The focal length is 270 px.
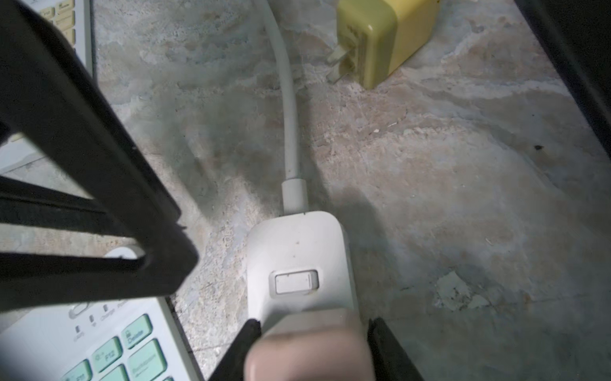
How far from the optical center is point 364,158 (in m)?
0.13

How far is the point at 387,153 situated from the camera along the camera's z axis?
0.434 feet

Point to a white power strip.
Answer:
[301, 250]

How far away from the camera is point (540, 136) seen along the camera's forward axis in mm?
123

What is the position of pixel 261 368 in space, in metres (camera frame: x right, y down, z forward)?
(-0.010, 0.039, 0.065)

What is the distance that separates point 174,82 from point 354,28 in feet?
0.37

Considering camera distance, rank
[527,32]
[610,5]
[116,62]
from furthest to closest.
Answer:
1. [116,62]
2. [527,32]
3. [610,5]

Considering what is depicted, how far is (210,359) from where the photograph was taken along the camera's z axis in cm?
12.3

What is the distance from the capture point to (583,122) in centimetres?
12.1

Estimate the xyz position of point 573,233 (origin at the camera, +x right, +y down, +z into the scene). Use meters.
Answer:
(0.114, 0.017, 0.113)

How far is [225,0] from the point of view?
0.17 m

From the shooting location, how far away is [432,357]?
11.1 centimetres

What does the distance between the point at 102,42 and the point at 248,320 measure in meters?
0.20

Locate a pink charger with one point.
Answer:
[309, 361]

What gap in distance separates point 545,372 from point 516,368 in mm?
10

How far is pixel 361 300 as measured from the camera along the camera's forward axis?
4.69 inches

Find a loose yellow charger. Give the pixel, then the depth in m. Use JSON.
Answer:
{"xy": [391, 15], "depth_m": 0.112}

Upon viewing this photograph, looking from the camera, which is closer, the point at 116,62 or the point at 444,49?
the point at 444,49

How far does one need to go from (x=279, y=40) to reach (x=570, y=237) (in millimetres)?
171

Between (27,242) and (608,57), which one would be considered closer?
(608,57)
